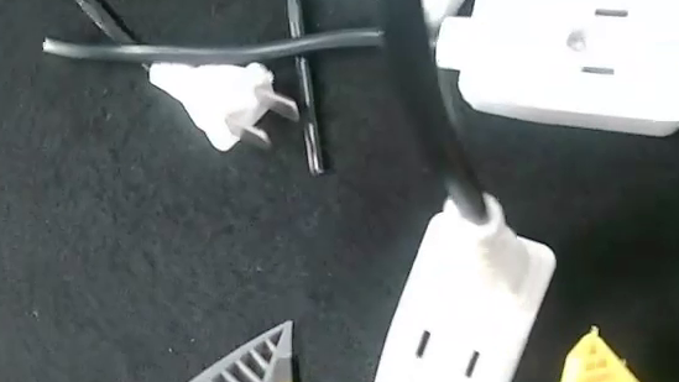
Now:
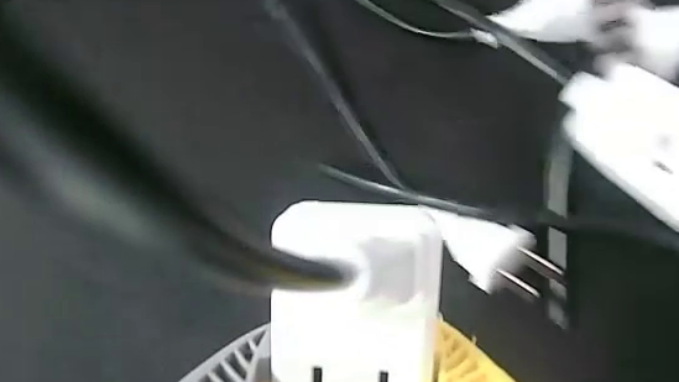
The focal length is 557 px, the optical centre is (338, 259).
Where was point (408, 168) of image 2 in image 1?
[139, 23]
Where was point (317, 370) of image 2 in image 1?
moved
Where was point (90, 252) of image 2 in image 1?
out of view
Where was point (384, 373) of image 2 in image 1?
moved
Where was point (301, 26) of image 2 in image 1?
out of view
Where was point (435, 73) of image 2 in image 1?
out of view
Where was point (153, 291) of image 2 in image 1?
out of view
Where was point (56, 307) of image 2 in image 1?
out of view
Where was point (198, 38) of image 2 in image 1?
out of view
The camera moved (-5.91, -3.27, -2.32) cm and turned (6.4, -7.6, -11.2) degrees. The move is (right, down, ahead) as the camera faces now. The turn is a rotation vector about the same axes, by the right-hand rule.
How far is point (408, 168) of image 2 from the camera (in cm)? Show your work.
In image 1: (139, 23)
Lens distortion: small
With the camera's turn undone = (139, 23) rotated by (-6.4, 7.6, 11.2) degrees = (265, 75)
Shift in x = 265 - 408 = -143 px
Pixels from centre = 265 - 338 = -73 px
Depth = (focal length × move right - pixels from centre × move ahead) / shift = (557 × (-5.91) - (-73) × (-2.32)) / (-143) = (-3291.87 - 169.36) / (-143) = -3461.23 / (-143) = 24.2 cm
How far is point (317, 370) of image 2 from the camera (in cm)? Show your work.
In image 1: it moved, so can't triangulate
Depth by eye ≈ 11.4 cm
